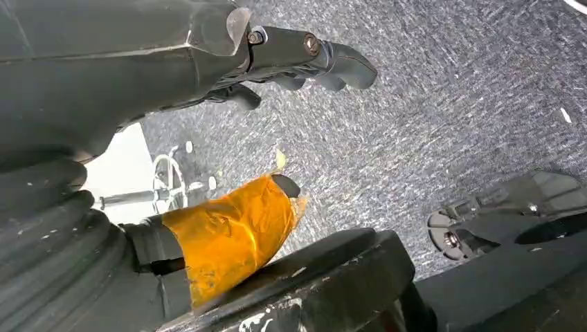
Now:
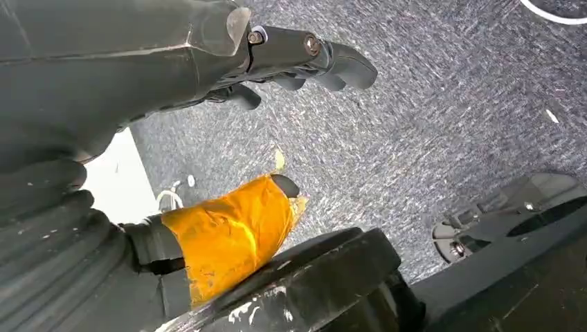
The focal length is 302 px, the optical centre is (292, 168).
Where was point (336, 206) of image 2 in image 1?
[334, 185]
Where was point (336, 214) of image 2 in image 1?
[333, 193]
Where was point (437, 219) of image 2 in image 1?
[434, 208]
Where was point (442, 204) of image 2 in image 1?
[441, 193]
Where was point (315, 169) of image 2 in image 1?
[316, 147]
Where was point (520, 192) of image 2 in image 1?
[520, 189]
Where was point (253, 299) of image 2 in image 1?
[266, 311]
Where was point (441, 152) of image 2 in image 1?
[447, 141]
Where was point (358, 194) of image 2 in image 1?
[358, 175]
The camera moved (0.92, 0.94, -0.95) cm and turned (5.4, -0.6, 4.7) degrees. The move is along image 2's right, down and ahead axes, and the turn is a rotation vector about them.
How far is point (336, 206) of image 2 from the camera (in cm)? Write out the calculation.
Match in image 1: (334, 185)
Lens distortion: small
Without the rotation = (334, 185) rotated by (-5.4, 0.6, -4.7) degrees = (340, 210)
Shift in x = 340 - 336 = 4 px, too small to triangulate
Depth by eye ≈ 73.7 cm
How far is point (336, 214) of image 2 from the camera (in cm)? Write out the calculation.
Match in image 1: (333, 193)
Lens distortion: small
Without the rotation = (333, 193) rotated by (-5.4, 0.6, -4.7) degrees = (340, 218)
Shift in x = 340 - 336 = 4 px, too small to triangulate
Depth by eye ≈ 73.8 cm
